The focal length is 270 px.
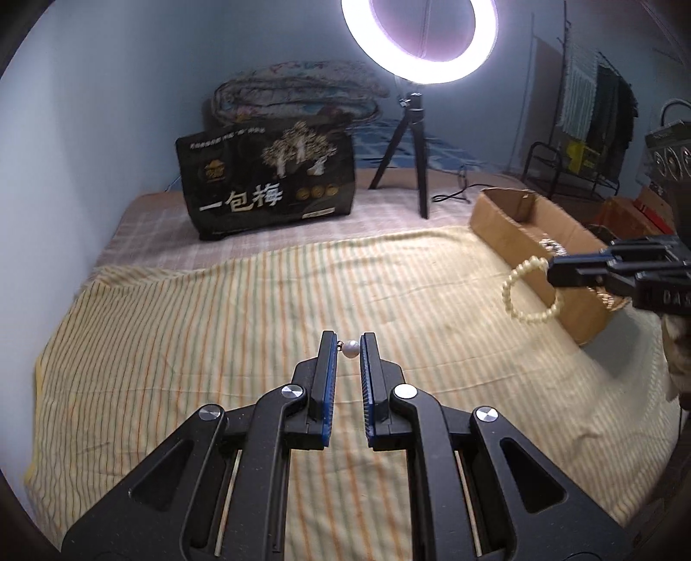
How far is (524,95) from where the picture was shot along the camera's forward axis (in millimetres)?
1429

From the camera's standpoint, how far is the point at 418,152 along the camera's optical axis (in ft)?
1.24

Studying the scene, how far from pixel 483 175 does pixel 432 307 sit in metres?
0.55

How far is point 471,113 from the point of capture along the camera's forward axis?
1.54 meters

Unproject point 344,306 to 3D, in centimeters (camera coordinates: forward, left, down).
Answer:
(25.4, 0.1, 3.2)

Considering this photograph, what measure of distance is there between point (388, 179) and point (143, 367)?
51.6 centimetres

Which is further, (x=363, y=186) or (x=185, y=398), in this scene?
(x=363, y=186)

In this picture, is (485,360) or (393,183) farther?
(393,183)

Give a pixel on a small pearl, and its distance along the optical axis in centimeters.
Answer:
[351,348], 12.8 centimeters

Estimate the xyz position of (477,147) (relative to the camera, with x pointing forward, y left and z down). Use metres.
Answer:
(1.733, -1.027, -0.981)

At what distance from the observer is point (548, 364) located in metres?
0.20

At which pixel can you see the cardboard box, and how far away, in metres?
(510, 225), 0.282 metres

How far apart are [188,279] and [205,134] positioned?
176 mm

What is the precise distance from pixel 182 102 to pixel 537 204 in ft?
3.27

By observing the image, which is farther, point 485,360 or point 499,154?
point 499,154

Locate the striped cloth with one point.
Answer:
[216, 324]

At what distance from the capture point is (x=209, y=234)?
1.102ft

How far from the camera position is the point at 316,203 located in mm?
359

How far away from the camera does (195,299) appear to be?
24.4cm

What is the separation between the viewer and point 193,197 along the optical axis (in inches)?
11.47
